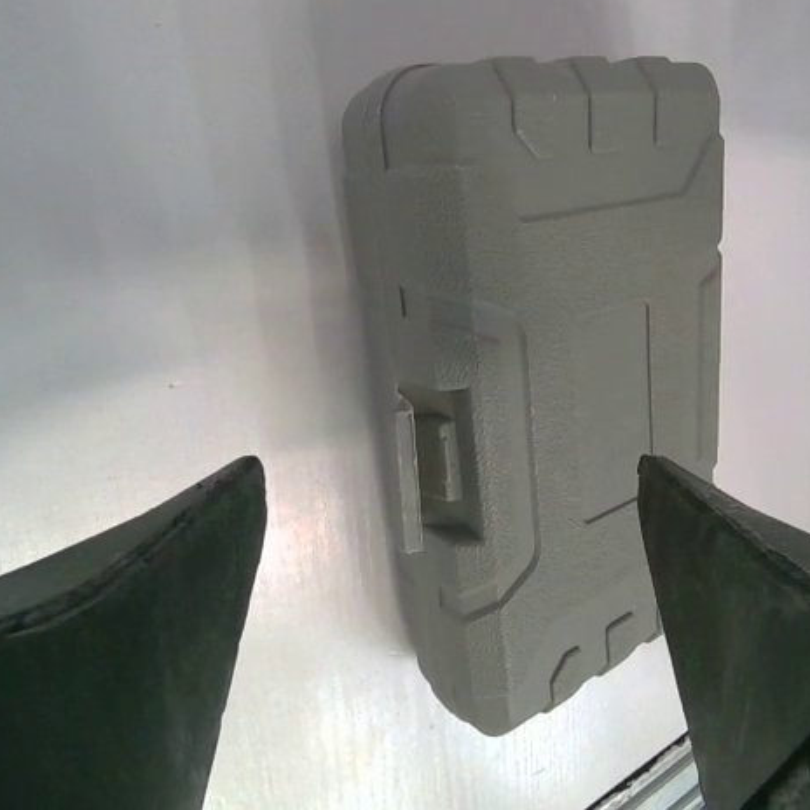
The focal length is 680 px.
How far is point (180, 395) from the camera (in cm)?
17.6
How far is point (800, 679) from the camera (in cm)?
8.0
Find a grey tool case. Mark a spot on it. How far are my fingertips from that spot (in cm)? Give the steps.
Where the fingertips would meet: at (450, 477), depth: about 14.9 cm
Grey tool case: at (535, 203), depth: about 17.1 cm
Ahead = object depth - fingertip depth = 17.1 - 14.9 = 2.2 cm
Right of the fingertips: about 2.1 cm
Down from the fingertips: about -6.6 cm
Distance = sqrt(ahead^2 + right^2 + down^2) = sqrt(2.2^2 + 2.1^2 + (-6.6)^2) = 7.3 cm
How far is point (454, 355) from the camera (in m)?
0.169
